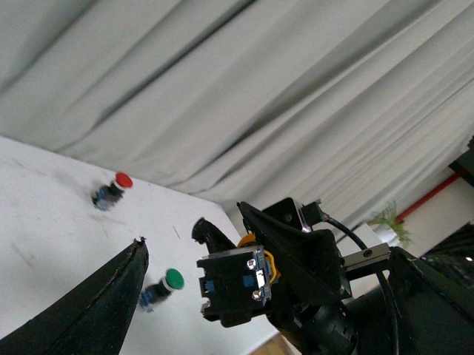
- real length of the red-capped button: 3 in
